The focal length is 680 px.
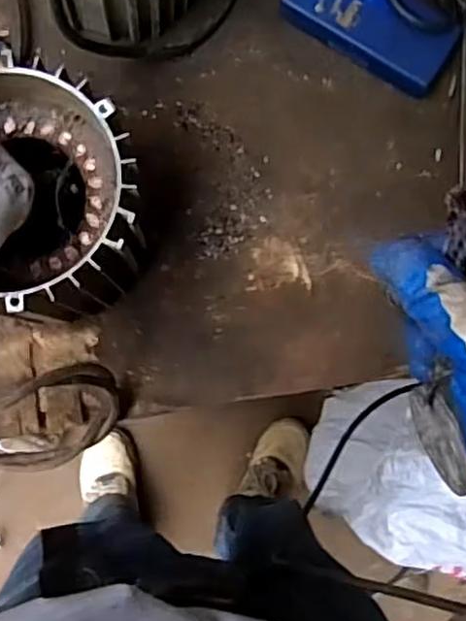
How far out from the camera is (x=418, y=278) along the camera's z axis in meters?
0.286

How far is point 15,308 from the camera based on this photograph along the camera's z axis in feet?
1.204

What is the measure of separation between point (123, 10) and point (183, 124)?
9.5cm

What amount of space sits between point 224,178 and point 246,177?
17mm

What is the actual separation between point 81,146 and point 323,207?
21.0cm

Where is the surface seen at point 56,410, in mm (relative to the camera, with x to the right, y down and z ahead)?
(-132, 75, 508)

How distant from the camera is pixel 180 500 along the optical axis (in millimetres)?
1253

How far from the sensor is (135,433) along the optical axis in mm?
1261

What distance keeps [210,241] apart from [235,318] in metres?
0.064

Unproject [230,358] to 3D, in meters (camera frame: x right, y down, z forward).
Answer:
(-0.002, 0.037, 0.529)

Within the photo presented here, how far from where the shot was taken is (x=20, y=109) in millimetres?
412

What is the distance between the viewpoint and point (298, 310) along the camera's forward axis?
536 millimetres

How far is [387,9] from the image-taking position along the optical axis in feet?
1.675

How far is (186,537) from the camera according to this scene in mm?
1251

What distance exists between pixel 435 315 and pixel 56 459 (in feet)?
1.094

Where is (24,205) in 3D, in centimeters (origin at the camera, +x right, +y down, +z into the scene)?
(-10.7, -5.4, 34.2)

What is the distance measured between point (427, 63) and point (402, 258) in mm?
290

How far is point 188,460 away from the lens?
49.22 inches
